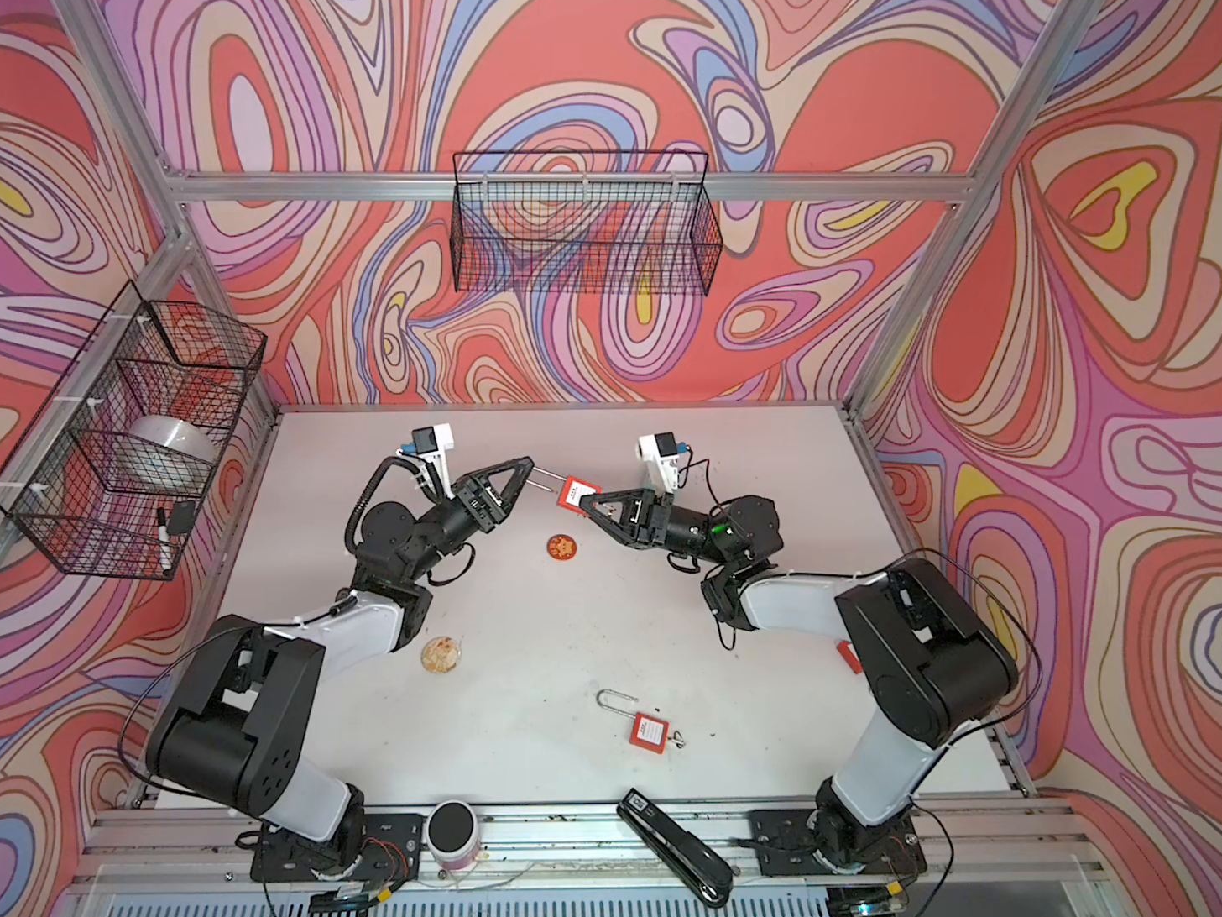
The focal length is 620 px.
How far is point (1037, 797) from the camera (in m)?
0.836
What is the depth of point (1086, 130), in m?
0.768
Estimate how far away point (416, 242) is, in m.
1.017
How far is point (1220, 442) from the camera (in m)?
0.600
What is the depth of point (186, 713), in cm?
46.3
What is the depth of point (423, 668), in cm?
89.0
